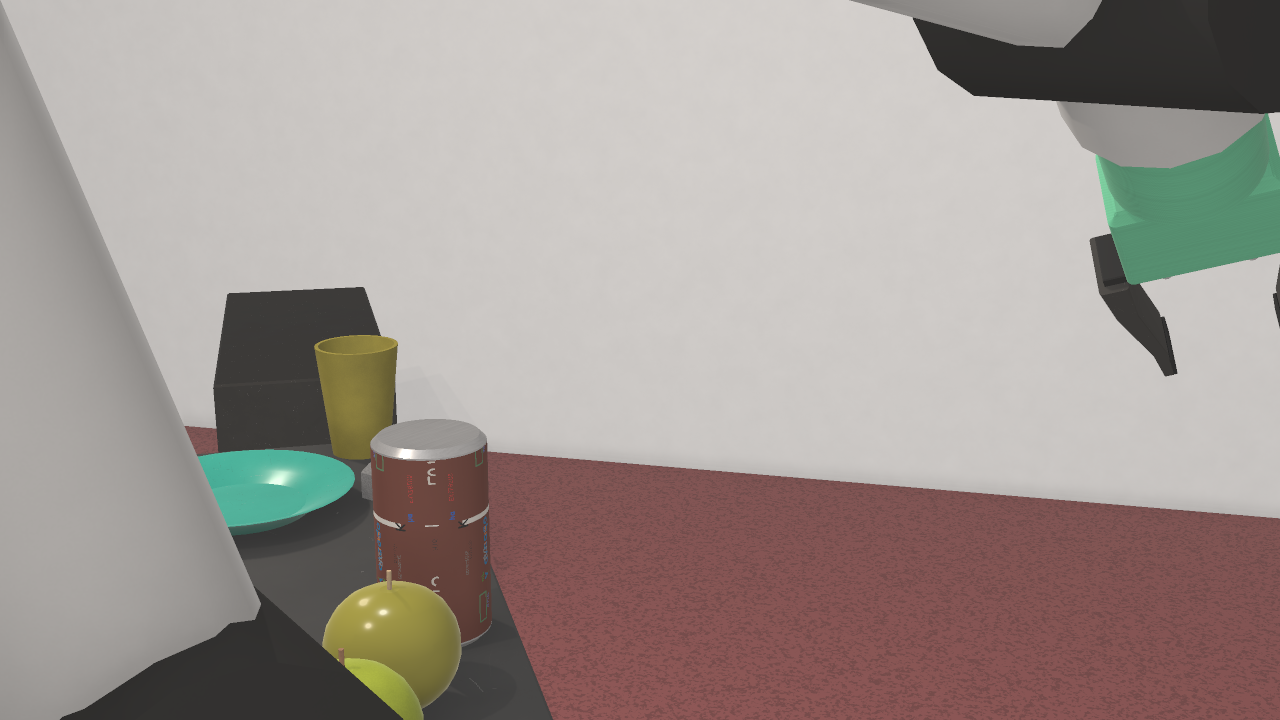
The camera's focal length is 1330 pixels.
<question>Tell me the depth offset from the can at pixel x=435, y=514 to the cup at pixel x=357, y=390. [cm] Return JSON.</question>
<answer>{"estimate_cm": 33.2}</answer>
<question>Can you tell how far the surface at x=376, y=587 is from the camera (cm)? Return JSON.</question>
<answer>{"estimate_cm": 69.3}</answer>
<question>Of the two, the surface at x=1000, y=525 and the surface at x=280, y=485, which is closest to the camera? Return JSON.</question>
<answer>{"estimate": "surface at x=280, y=485"}</answer>
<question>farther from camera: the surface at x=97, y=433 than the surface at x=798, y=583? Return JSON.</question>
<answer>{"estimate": false}</answer>
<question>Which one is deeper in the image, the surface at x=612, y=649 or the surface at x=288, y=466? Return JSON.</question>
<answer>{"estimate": "surface at x=612, y=649"}</answer>
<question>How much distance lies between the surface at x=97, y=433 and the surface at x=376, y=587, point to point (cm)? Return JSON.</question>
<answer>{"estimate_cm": 41.0}</answer>
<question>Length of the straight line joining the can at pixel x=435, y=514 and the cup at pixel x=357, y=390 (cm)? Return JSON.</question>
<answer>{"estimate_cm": 35.7}</answer>
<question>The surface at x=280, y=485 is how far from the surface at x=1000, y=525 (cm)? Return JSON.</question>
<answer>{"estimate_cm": 245.0}</answer>
